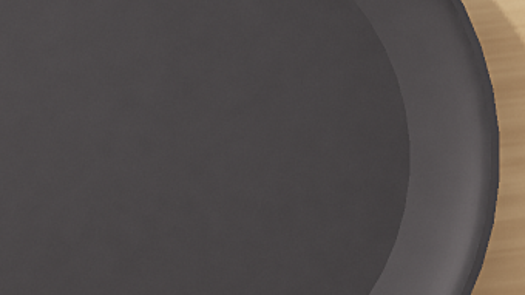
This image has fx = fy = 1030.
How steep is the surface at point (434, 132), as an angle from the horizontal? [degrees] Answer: 23°
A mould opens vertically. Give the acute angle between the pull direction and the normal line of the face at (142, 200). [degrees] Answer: 0°
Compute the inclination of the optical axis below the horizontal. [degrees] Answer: 80°
